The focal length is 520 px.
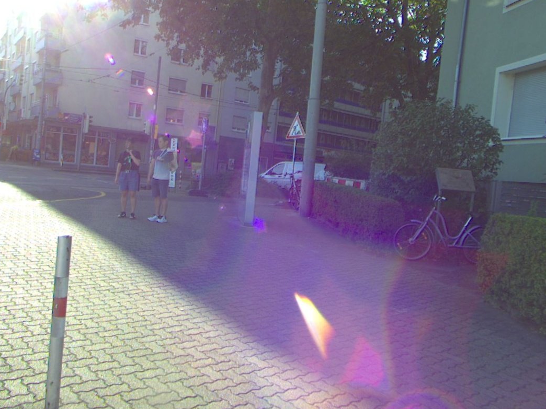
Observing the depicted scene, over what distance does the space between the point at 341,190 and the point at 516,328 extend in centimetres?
609

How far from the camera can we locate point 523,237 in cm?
557

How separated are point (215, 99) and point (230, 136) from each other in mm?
3893

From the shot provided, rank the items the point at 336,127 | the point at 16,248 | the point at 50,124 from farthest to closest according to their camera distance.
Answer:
the point at 336,127
the point at 50,124
the point at 16,248

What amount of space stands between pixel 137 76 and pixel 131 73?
0.68 m

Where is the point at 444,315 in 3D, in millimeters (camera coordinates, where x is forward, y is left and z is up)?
(5771, -1779, -1126)

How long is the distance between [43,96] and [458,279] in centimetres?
3718

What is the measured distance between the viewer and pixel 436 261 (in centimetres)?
930

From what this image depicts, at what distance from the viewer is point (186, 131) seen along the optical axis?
158ft

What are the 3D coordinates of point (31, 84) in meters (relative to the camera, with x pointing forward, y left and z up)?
(44.29, 21.96, 10.50)

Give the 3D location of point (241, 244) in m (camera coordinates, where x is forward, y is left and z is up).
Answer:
(8.86, 0.56, -0.65)

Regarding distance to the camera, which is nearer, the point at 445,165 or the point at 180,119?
the point at 445,165

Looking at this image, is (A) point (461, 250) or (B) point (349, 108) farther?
(B) point (349, 108)

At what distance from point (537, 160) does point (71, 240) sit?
8.99m

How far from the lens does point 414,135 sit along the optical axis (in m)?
9.65

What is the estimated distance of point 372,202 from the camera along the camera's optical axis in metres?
9.31

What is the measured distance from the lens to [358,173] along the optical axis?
1457 cm

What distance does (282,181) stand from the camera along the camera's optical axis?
2589 centimetres

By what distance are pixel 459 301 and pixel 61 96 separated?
1606 inches

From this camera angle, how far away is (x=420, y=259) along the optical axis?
9.10m

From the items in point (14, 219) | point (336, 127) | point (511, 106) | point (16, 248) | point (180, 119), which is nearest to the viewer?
point (16, 248)

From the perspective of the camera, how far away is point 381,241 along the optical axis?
30.0ft

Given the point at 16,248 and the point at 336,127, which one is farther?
the point at 336,127
